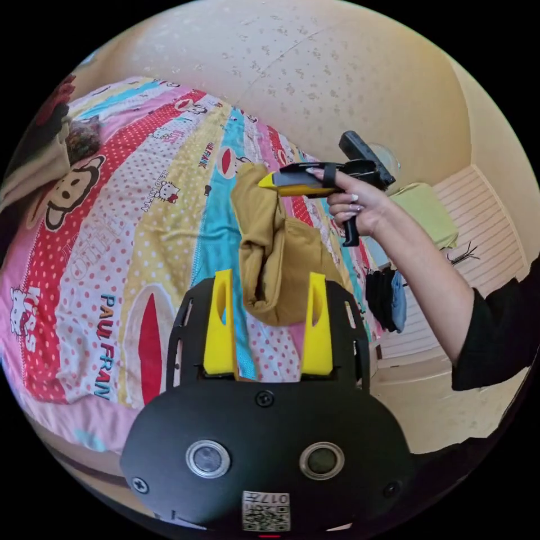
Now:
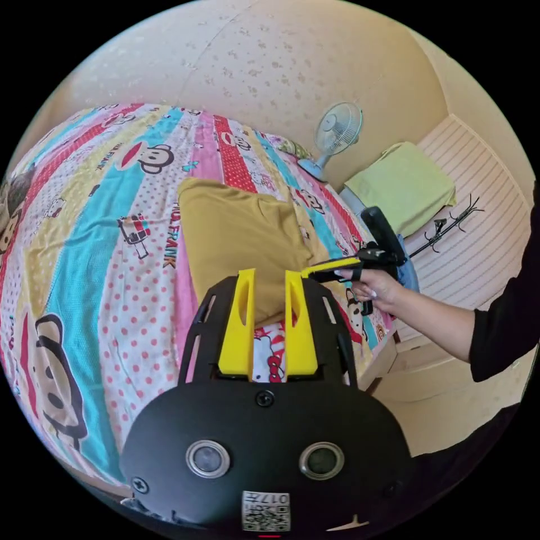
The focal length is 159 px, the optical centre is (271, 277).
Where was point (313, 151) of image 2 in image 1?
hidden
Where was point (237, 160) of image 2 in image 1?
hidden
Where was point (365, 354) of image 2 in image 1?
hidden
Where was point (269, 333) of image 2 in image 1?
hidden
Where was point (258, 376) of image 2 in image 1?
hidden
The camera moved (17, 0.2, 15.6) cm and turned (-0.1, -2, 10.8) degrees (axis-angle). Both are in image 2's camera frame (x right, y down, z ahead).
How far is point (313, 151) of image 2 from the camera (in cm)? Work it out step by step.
Match in image 1: hidden, so can't triangulate
Depth: about 107.8 cm
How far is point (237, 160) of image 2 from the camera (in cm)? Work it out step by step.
Match in image 1: hidden, so can't triangulate
Depth: about 47.2 cm
